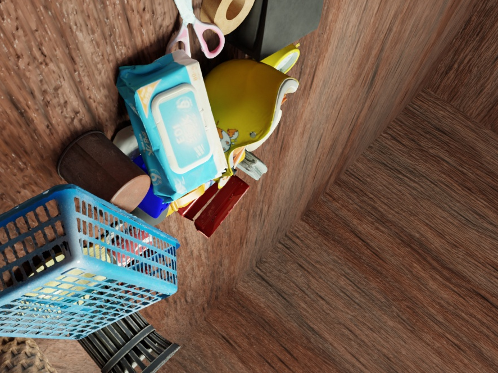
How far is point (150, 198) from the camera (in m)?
0.871
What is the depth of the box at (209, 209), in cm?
119.7
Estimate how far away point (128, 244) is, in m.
1.051
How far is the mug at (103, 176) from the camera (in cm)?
75.2
